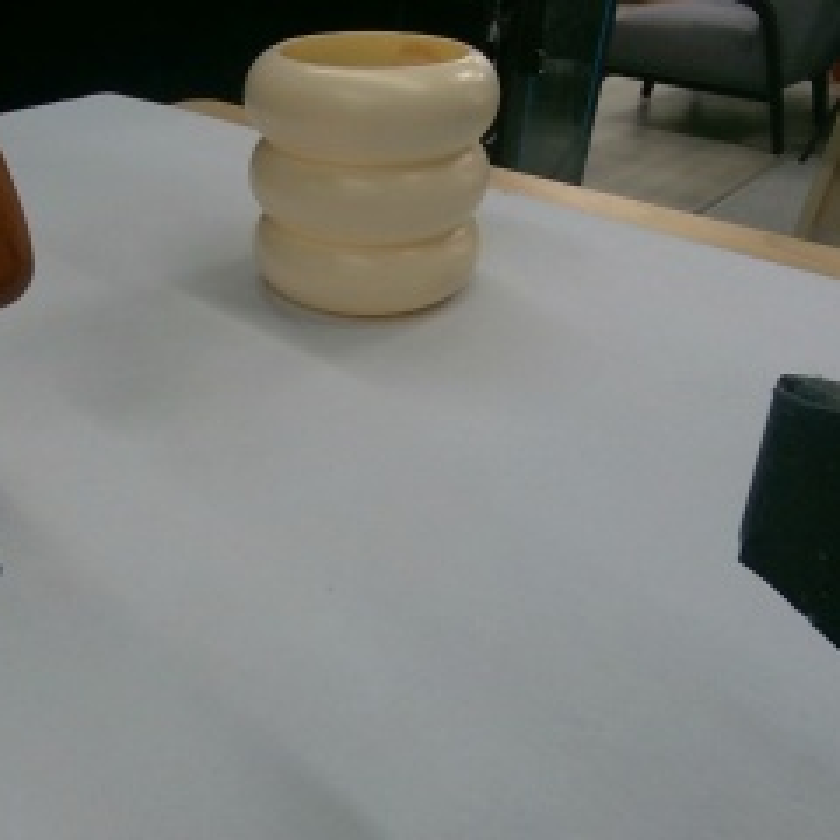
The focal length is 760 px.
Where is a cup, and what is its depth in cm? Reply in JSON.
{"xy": [369, 103], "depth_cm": 27.3}
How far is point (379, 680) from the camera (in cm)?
18.1
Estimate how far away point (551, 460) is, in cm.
24.9
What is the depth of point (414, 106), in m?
0.276
